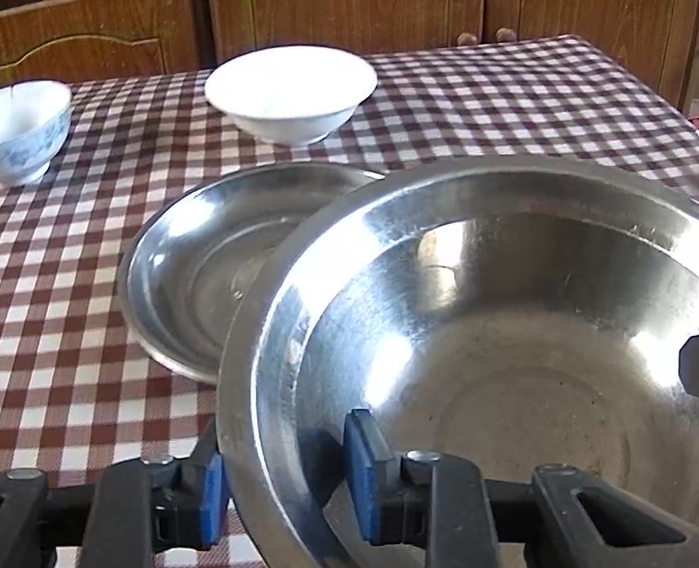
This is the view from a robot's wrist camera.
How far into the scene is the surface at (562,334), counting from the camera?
7.6 inches, roughly.
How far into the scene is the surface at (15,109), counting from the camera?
20.2 inches, roughly.
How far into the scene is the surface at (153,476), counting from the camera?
3.9 inches, roughly.
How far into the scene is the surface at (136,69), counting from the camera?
31.0 inches, roughly.
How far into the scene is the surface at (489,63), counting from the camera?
27.5 inches, roughly.
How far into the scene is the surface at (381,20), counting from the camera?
30.5 inches, roughly.
